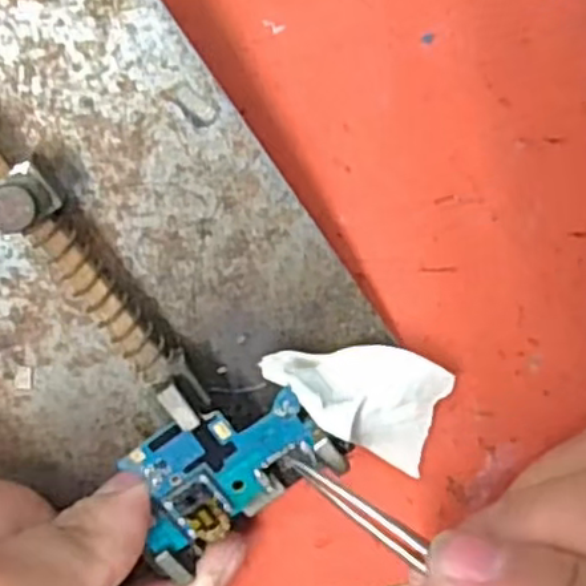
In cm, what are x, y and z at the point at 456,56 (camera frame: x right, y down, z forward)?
(3.5, -5.1, 17.8)

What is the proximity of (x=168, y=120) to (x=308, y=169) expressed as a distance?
0.037 metres

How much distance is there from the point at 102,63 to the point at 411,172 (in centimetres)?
6.9

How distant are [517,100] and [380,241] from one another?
42mm

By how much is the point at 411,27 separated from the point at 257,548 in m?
0.116

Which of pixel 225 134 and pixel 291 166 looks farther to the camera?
pixel 291 166

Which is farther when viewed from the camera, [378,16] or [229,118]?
[378,16]

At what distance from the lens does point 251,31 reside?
0.579 feet

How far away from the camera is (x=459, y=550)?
144mm

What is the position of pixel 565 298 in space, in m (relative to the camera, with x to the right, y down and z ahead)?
(0.059, 0.001, 0.183)

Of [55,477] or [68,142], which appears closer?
[68,142]

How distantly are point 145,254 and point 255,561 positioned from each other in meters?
0.073

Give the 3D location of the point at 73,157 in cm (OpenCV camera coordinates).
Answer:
(-4.0, -2.5, 15.4)

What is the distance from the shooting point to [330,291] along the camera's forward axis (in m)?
0.172

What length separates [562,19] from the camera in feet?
0.582

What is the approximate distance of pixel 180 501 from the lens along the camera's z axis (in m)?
0.163

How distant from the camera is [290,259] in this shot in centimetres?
16.8

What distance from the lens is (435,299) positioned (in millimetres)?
183

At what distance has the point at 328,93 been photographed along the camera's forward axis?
0.179 meters

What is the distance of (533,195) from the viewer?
182 mm

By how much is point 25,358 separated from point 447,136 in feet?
0.318
